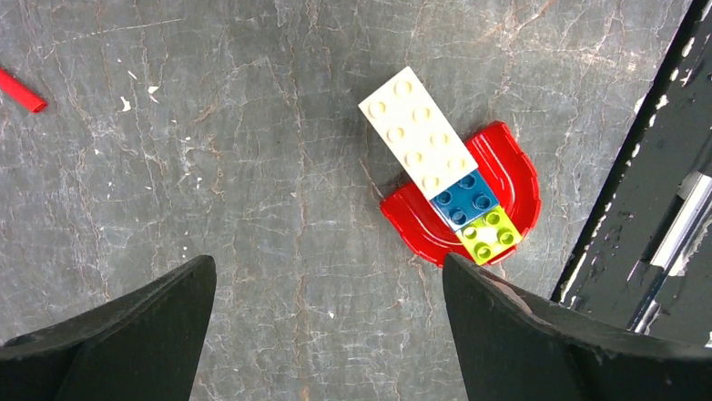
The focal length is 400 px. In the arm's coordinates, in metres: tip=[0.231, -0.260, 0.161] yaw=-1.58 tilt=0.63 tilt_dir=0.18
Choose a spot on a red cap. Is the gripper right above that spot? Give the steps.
Red cap: at (29, 99)
Going straight down, the gripper lands at: (354, 186)
Offset right in the image ≈ -0.243 m
Offset up in the image ≈ 0.064 m
Image right, in the arm's axes = (cos(yaw), sin(yaw)) = (cos(-1.58), sin(-1.58)) = (-0.009, -1.000)
Image up, in the arm's axes = (-sin(yaw), cos(yaw)) = (1.000, -0.009)
Move = offset right × image right + offset up × image up = -0.243 × (-0.009, -1.000) + 0.064 × (1.000, -0.009) = (0.066, 0.242) m
New position = tip + move = (0.231, -0.260) + (0.066, 0.242) = (0.297, -0.018) m
Distance to move = √(0.066² + 0.242²) = 0.251 m
Lined up (within 0.02 m)? 0.251 ≥ 0.02, so no
